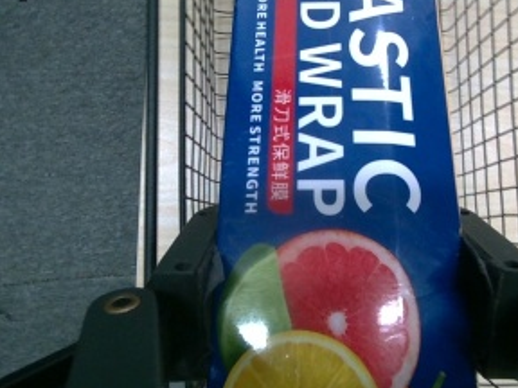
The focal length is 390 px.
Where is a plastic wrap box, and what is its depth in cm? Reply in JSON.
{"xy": [335, 171], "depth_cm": 8.4}
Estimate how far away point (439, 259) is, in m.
0.080
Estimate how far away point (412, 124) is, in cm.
8.8
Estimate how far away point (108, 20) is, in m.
0.937
